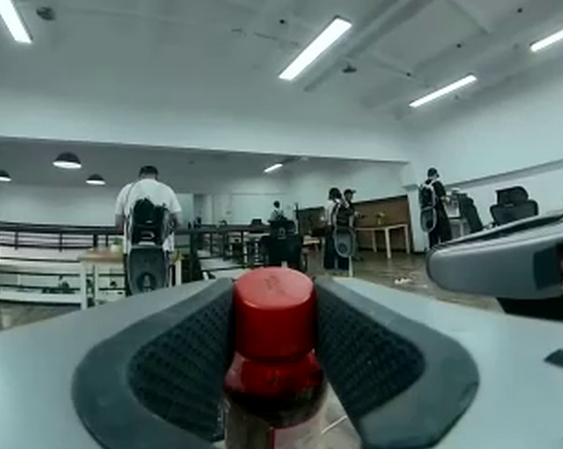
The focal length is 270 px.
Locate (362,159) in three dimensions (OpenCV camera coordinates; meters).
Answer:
(1.613, -1.227, 5.230)

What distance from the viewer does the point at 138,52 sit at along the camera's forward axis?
319.5cm

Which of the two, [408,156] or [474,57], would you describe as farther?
[408,156]

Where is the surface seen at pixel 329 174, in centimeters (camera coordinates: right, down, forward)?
(111.6, -112.0, 621.1)

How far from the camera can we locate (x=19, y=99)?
2502mm

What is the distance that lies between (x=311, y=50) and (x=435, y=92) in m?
2.551

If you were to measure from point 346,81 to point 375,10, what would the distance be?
176.7 cm

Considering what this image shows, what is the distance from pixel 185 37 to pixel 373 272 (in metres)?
4.903

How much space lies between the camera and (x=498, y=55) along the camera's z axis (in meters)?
3.379

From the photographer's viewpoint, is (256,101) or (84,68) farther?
(256,101)

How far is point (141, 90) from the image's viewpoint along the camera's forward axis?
10.782 feet

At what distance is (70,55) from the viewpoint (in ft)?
9.028

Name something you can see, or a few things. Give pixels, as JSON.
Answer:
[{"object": "railing", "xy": [24, 256]}, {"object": "small bottle", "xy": [273, 387]}]

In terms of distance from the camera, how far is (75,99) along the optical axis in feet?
9.427

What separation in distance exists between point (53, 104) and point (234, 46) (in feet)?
8.954

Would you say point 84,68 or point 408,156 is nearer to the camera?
point 84,68

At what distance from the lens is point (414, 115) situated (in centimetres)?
564.4

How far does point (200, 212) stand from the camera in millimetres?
5899
